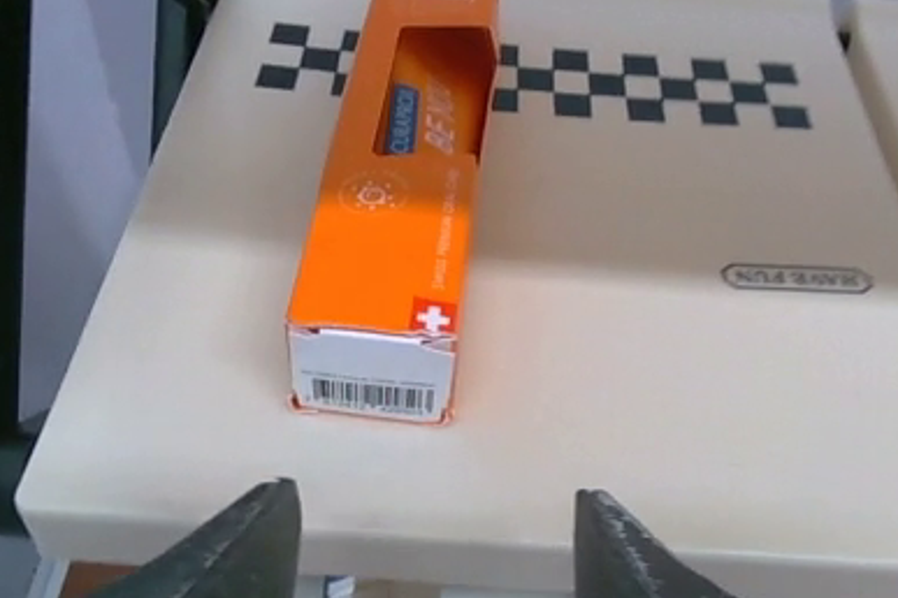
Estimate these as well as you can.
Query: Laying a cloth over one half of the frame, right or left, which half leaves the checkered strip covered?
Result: Right
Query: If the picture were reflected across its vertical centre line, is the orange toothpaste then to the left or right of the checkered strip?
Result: Right
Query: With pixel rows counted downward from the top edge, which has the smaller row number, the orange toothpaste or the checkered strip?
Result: The checkered strip
